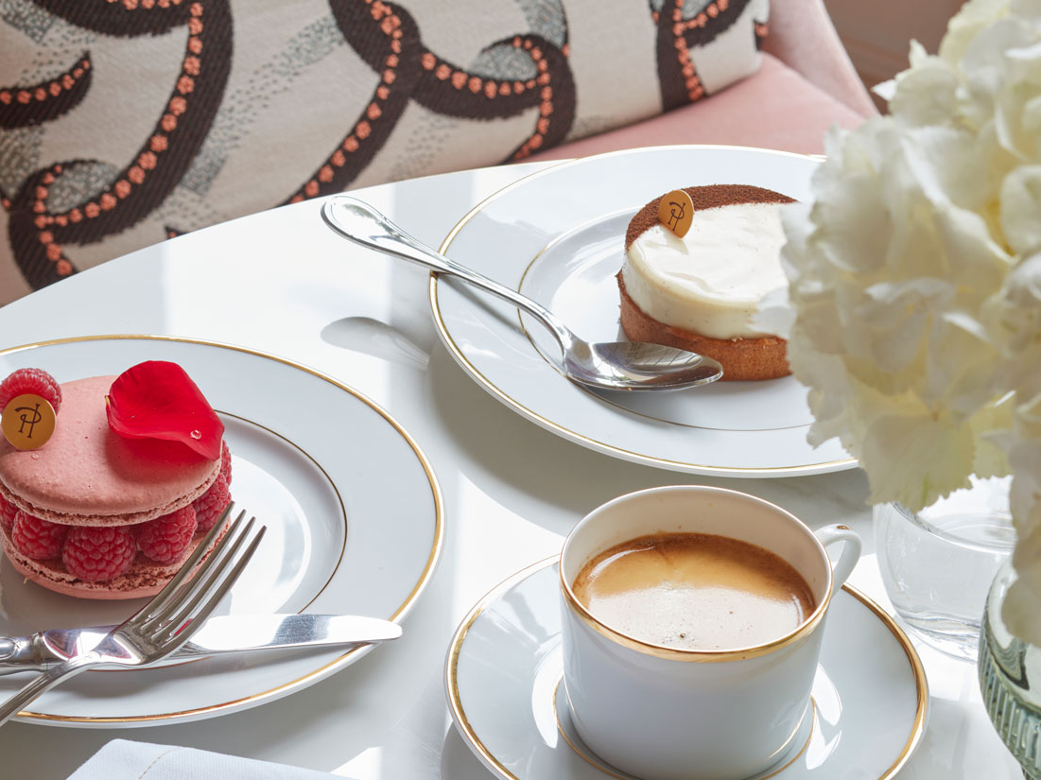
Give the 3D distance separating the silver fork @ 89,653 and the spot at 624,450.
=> 8.2 in
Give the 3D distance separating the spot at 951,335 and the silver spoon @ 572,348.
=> 13.7 in
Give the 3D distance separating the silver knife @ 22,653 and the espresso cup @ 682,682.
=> 7.8 in
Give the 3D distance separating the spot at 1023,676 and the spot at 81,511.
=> 11.6 in
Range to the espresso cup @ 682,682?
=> 20.6 in
